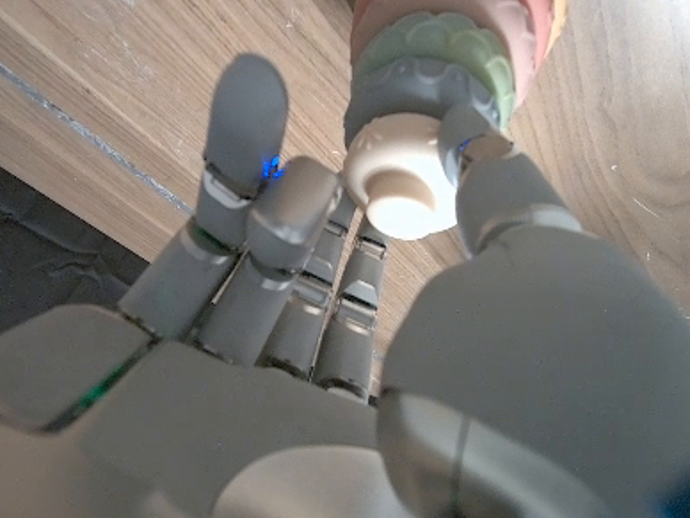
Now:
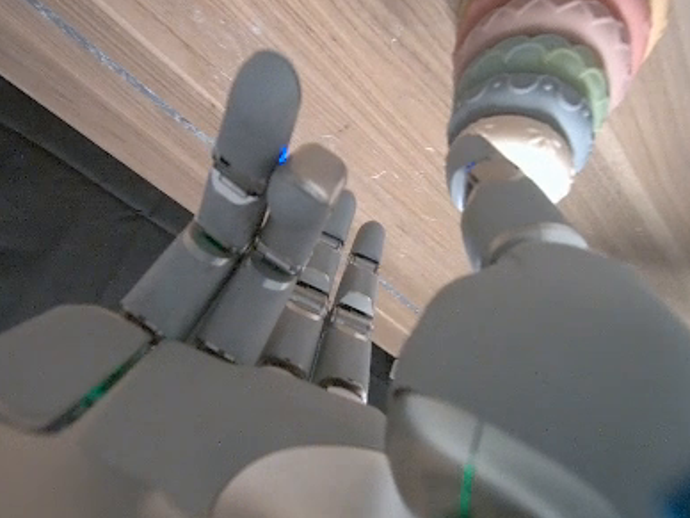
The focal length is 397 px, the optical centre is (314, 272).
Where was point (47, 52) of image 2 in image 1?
out of view
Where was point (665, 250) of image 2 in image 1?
hidden
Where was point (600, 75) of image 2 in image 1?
[506, 65]
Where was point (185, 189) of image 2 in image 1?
[67, 190]
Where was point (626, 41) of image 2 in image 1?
[531, 30]
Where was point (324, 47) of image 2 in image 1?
[212, 27]
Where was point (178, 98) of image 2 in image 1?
[44, 80]
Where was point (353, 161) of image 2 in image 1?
hidden
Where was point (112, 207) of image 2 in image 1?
out of view
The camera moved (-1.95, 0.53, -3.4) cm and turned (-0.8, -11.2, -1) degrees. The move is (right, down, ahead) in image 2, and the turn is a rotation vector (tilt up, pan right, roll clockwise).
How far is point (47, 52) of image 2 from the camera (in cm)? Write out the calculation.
In image 1: out of view, so can't triangulate
Depth ≈ 46.3 cm
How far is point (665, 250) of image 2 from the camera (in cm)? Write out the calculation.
In image 1: hidden, so can't triangulate
Depth ≈ 30.5 cm
